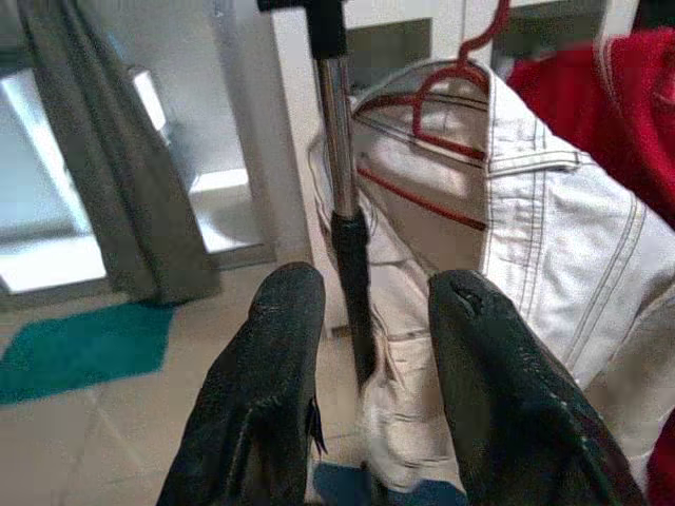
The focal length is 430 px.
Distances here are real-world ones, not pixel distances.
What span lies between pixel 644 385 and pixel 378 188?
0.846 feet

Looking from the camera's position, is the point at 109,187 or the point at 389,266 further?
the point at 109,187

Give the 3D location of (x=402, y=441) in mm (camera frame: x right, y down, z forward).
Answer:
(56, 170, 391)

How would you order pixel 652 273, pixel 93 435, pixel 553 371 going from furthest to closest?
pixel 93 435 > pixel 652 273 > pixel 553 371

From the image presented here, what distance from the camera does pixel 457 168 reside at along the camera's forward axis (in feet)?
1.038

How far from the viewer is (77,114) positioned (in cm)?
98.6

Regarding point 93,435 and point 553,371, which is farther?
point 93,435

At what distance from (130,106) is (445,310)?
113.0 centimetres

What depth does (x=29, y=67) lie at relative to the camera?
979 millimetres

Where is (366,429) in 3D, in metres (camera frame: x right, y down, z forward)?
(0.025, 0.171, 0.422)

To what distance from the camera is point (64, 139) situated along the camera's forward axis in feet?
3.366

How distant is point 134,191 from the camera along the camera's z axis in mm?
1113

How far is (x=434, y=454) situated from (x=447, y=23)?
748 mm

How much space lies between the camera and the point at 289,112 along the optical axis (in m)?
0.840

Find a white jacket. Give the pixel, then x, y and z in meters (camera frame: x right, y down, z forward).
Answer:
(507, 242), at (0.111, -0.008, 0.284)

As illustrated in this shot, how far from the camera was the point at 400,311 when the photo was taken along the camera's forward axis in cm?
40.2

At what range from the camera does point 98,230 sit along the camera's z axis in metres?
1.168

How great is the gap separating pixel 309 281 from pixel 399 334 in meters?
0.325
